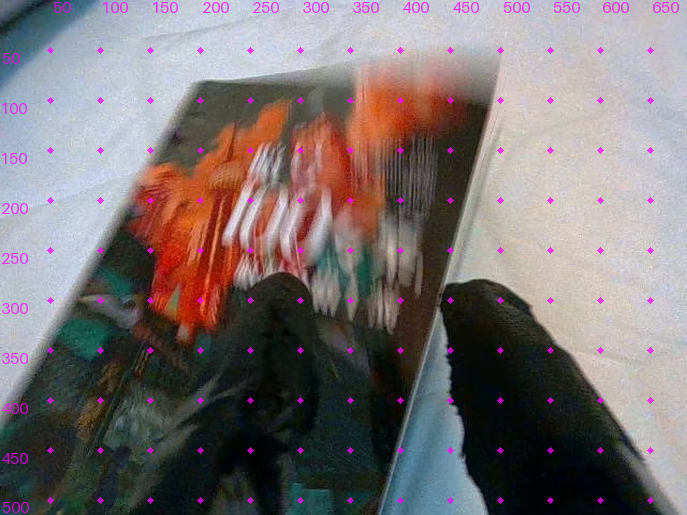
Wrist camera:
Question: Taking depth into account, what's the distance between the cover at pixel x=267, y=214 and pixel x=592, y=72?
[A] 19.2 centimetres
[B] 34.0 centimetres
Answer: A

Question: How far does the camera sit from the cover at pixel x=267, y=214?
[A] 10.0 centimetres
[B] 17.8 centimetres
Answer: B

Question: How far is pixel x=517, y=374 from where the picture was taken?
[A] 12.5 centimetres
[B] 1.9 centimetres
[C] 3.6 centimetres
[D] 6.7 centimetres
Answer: D

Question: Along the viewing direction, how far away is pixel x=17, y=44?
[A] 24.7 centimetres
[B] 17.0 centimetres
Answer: A

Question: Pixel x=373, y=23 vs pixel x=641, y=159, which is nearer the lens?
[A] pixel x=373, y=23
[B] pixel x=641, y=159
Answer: B

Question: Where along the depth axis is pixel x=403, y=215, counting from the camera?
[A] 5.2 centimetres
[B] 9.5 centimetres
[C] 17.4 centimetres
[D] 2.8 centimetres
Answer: C

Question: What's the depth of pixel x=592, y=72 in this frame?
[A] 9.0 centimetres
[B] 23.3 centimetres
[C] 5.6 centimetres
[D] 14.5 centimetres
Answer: B

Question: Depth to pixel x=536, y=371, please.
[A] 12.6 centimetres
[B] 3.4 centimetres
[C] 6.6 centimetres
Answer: C

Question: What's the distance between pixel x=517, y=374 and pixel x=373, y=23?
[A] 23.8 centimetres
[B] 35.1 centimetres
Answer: A

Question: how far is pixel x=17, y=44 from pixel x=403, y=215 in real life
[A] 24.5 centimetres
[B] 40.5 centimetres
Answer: A

